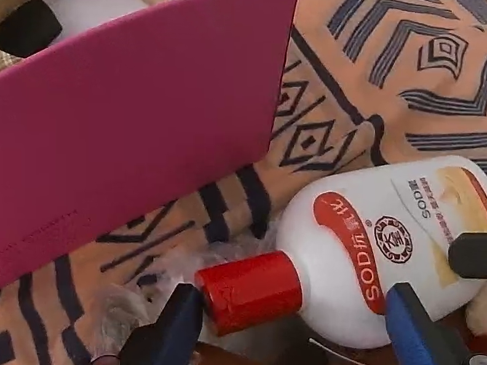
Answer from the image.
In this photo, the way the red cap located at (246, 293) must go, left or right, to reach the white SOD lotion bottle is right.
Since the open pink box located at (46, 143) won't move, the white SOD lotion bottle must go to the left in the image to meet it.
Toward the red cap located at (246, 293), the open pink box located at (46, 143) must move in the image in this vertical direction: down.
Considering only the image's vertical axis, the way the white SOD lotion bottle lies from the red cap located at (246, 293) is up.
